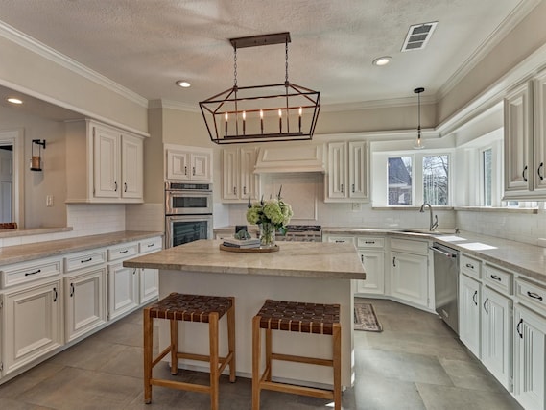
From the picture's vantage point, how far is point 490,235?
3.29 m

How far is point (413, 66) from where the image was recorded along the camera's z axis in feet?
10.4

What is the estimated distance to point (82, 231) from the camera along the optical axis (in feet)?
11.4

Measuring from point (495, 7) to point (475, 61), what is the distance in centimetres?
77

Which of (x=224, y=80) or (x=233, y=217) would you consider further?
(x=233, y=217)

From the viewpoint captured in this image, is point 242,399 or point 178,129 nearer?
point 242,399

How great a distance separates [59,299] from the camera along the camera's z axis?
101 inches

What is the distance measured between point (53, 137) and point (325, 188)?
3471mm

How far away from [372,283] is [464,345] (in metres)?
1.39

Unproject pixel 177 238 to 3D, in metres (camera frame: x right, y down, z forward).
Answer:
(-1.34, 0.47, 4.15)

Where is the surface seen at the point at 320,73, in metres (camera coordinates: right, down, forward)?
(0.52, -1.46, 3.32)

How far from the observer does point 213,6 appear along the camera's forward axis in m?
2.15

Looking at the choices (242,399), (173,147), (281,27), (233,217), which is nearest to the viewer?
(242,399)

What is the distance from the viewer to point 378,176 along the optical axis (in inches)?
181

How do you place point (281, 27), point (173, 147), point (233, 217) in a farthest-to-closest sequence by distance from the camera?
point (233, 217)
point (173, 147)
point (281, 27)

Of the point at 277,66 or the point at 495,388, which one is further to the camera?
the point at 277,66

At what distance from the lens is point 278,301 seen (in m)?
2.02

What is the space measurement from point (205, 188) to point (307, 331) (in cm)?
314

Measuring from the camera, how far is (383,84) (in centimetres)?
364

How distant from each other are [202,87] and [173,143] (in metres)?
0.92

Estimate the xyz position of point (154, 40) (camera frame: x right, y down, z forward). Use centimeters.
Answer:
(-104, -144, 260)

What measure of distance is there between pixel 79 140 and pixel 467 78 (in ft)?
13.7

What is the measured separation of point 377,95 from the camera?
4.00 metres
